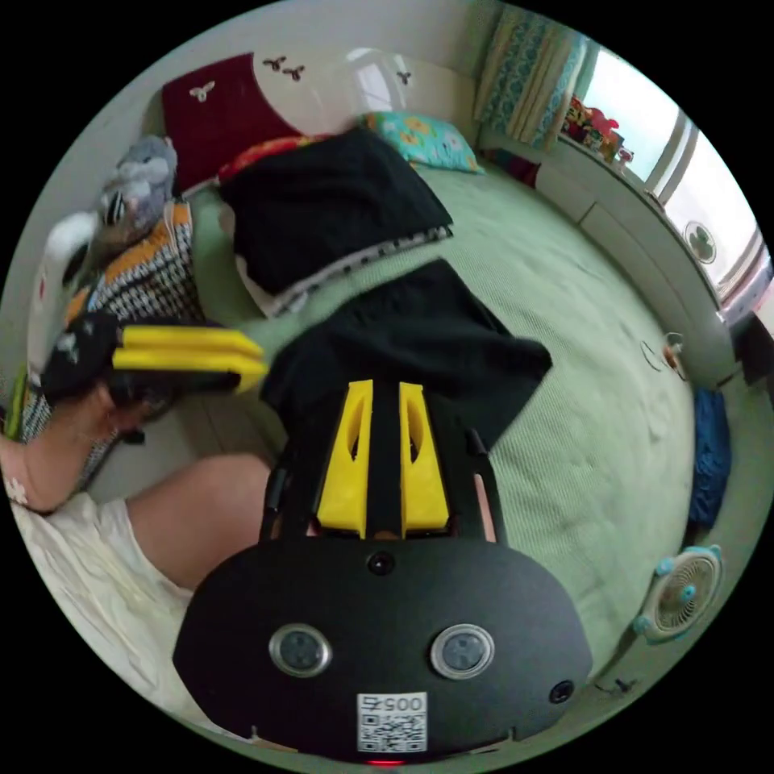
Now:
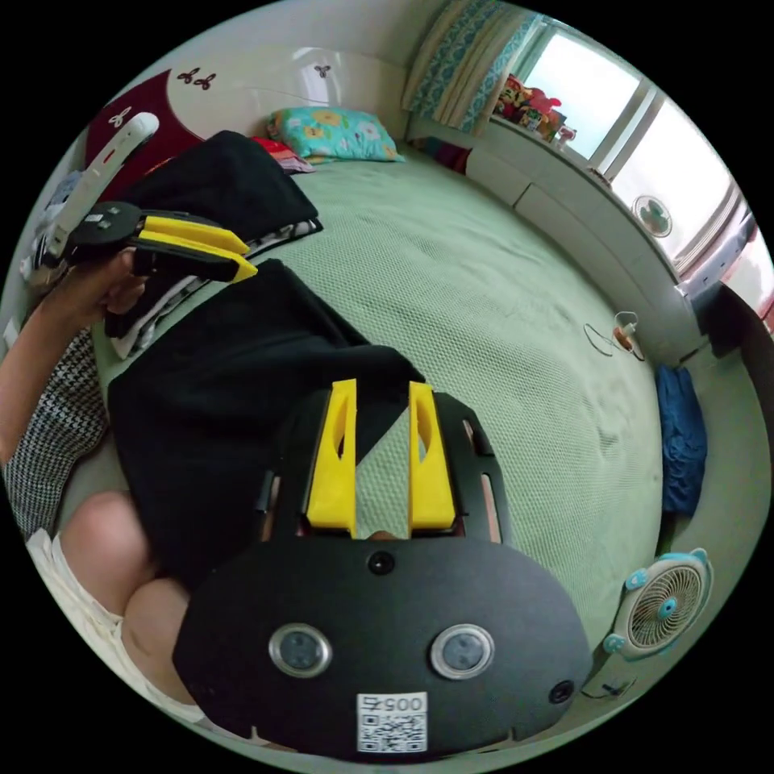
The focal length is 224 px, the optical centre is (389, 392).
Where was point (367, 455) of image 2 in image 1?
[518, 418]
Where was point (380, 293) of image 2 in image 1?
[509, 298]
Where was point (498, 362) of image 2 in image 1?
[587, 363]
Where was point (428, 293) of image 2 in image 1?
[539, 303]
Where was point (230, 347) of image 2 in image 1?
[417, 322]
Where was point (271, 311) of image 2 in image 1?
[443, 299]
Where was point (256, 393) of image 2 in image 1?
[446, 362]
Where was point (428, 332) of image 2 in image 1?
[544, 334]
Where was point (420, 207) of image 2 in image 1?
[513, 223]
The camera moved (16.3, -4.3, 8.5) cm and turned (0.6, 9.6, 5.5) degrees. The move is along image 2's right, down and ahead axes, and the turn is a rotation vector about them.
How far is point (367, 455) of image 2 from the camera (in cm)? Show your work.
Match in image 1: (518, 418)
Lens distortion: too large to triangulate
Depth ≈ 23.7 cm
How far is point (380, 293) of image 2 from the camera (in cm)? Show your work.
Match in image 1: (509, 298)
Lens distortion: too large to triangulate
Depth ≈ 32.9 cm
